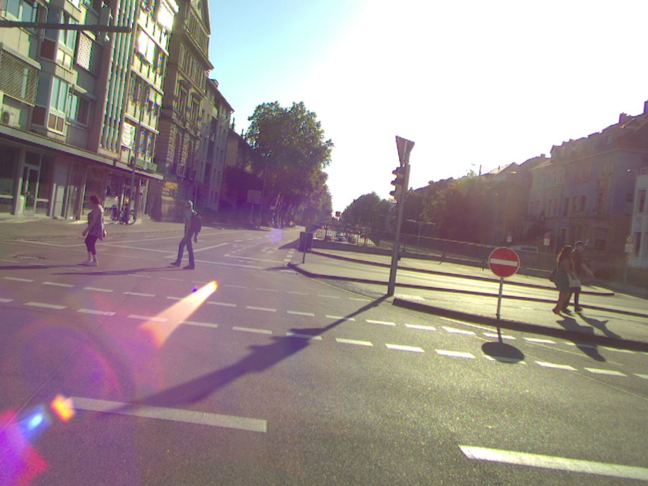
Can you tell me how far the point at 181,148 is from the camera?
53.6 meters

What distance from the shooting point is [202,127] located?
67.4 metres

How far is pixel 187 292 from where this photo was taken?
427 inches

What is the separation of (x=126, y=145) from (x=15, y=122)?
517 inches

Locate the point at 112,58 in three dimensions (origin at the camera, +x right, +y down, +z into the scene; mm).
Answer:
(-12207, -10246, 32920)

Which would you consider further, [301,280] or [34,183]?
[34,183]

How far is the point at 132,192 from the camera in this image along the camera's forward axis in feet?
118

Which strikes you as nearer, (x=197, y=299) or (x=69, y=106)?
(x=197, y=299)

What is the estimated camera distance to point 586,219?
61.7 metres

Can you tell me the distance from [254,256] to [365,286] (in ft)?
28.4

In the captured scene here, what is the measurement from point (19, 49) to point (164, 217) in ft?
85.9

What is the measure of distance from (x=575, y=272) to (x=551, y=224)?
67.4m

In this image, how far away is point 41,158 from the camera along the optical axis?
27.6 m

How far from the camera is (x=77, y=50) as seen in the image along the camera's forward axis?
3231 centimetres

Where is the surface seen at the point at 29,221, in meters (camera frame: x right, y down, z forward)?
(-12.82, -0.87, 24.88)

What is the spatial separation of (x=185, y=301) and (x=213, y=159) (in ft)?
225

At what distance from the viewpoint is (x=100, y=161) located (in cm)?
3229

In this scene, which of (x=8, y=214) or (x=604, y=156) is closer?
(x=8, y=214)

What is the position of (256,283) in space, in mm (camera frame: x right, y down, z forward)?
(-1615, 921, 13806)

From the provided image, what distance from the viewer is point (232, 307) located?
9727 millimetres

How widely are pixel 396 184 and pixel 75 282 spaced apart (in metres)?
8.28

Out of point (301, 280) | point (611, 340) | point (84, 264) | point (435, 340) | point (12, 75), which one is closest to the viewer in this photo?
point (435, 340)

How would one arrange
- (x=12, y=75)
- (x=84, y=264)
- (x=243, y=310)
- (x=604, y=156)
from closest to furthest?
1. (x=243, y=310)
2. (x=84, y=264)
3. (x=12, y=75)
4. (x=604, y=156)
